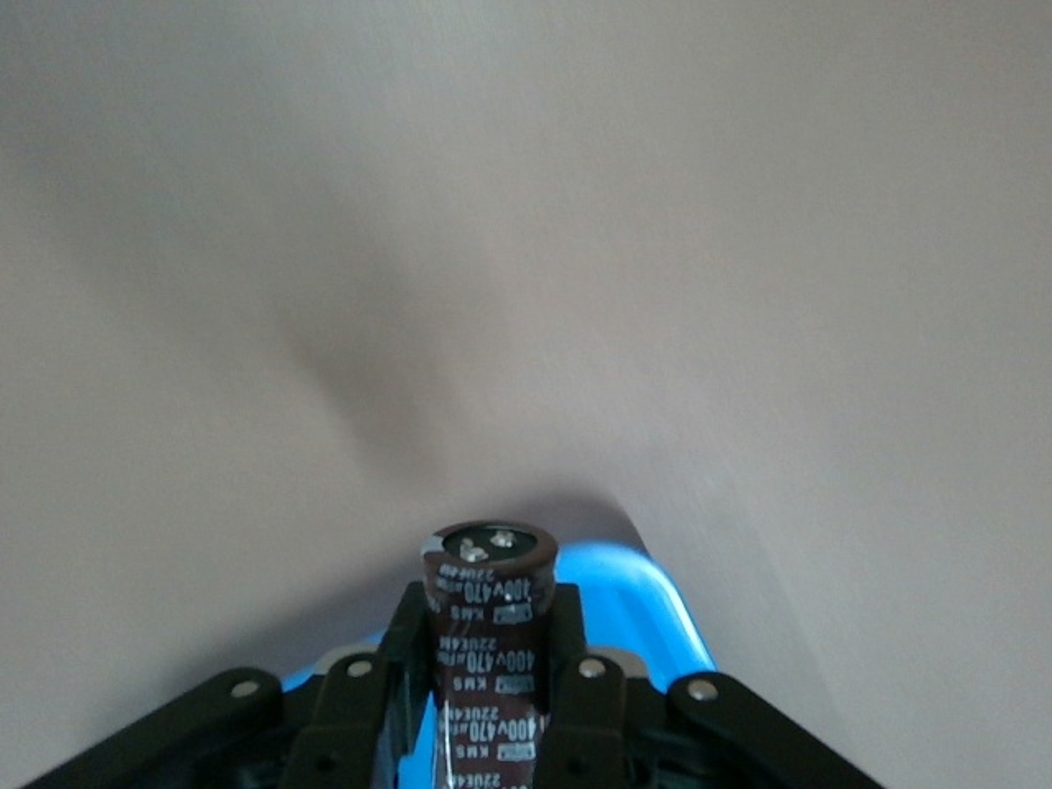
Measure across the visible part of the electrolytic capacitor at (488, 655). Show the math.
Physical span: about 2.3 cm
Edges: (436, 655), (546, 655)
Apparent span = 546 - 436 = 110 px
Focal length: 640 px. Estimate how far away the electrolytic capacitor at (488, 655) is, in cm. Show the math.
Distance = focal length * physical span / apparent span = 640 * 2.3 / 110 = 13.4 cm
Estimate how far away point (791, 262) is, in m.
0.24
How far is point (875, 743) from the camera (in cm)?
30.0
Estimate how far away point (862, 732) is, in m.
0.30
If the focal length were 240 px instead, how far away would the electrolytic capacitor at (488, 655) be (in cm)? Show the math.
Distance = focal length * physical span / apparent span = 240 * 2.3 / 110 = 5.0 cm
